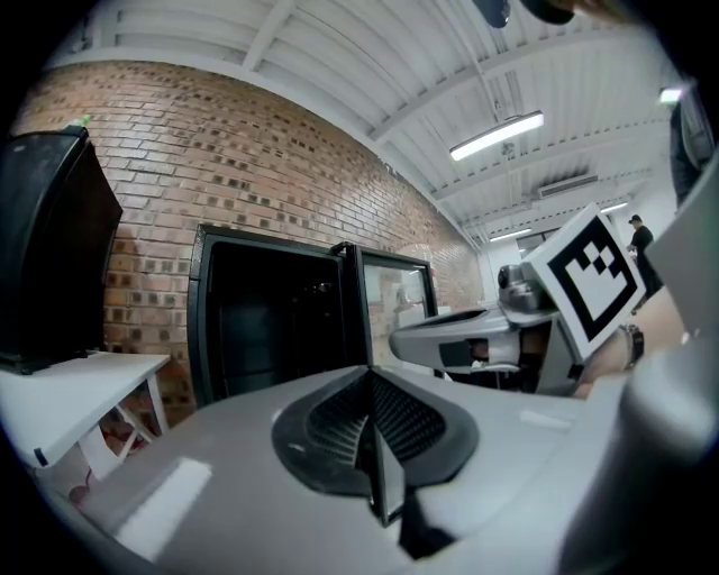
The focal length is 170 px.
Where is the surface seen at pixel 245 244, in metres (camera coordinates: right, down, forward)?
(-0.244, -0.085, 0.307)

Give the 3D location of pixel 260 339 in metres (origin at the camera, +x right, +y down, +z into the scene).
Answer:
(-0.375, 0.200, 0.549)

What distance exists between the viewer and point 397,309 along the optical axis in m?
0.53

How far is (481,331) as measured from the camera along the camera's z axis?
3.77 inches

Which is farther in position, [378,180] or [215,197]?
[378,180]

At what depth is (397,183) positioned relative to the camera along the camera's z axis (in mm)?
1662

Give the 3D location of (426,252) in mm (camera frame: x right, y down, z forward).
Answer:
(436, -228, 1113)

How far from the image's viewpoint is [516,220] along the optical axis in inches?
127.36

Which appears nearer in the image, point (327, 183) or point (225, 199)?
point (225, 199)

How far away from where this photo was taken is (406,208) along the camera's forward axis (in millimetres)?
1686

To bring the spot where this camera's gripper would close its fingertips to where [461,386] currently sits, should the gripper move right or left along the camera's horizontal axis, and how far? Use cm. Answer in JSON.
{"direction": "right", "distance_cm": 4.0}

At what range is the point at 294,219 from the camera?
79.3 centimetres

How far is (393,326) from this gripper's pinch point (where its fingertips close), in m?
0.42

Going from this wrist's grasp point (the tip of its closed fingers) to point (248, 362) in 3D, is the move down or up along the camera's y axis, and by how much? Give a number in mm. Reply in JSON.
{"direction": "down", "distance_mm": 219}

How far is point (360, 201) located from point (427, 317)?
955 millimetres

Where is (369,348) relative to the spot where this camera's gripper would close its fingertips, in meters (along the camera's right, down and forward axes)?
(0.007, 0.103, 0.291)

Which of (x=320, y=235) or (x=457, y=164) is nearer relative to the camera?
(x=320, y=235)

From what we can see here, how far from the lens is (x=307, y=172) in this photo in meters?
0.88

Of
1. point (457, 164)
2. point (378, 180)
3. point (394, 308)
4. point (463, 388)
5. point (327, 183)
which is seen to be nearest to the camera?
point (463, 388)

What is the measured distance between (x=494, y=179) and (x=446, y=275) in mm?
1990

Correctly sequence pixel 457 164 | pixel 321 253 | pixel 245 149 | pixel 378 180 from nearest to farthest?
pixel 321 253 < pixel 245 149 < pixel 378 180 < pixel 457 164

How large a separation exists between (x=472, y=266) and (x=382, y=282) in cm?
424.0

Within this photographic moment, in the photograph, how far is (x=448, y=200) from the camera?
2.77 meters

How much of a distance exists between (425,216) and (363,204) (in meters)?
1.22

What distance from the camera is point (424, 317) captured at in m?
0.62

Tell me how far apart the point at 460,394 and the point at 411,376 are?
30 millimetres

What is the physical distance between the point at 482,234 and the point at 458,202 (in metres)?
1.57
